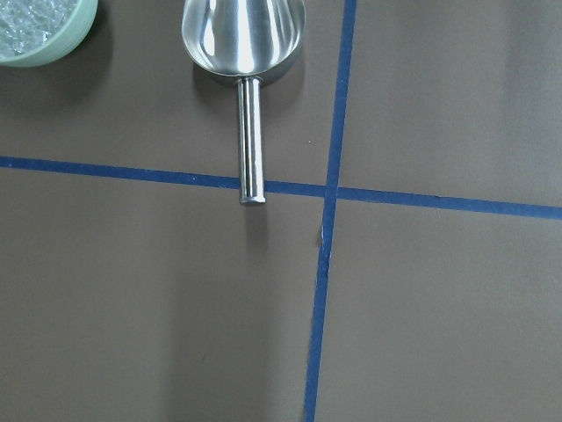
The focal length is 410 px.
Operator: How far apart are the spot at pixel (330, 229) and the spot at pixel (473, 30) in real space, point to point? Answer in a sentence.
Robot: The Euclidean distance from the spot at pixel (330, 229) to the spot at pixel (473, 30) measures 0.205 meters.
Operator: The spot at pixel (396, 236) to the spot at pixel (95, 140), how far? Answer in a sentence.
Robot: Taking depth into account, the spot at pixel (396, 236) and the spot at pixel (95, 140) are 0.273 meters apart.
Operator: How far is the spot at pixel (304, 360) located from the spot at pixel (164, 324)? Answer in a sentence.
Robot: Measured in 3D, the distance from the spot at pixel (304, 360) to the spot at pixel (164, 324) is 0.122 meters.
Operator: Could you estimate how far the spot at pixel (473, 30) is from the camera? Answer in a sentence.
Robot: From where the picture was taken, the spot at pixel (473, 30) is about 0.339 meters away.
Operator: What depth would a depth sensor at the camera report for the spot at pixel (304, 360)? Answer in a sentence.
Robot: The z-distance from the camera to the spot at pixel (304, 360) is 0.337 meters.
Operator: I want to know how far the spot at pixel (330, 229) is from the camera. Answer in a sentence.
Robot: In camera coordinates, the spot at pixel (330, 229) has a depth of 0.340 meters.
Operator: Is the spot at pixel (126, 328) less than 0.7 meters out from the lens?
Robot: yes
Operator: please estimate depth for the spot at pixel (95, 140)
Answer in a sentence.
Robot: Looking through the camera, the spot at pixel (95, 140) is about 0.358 meters away.
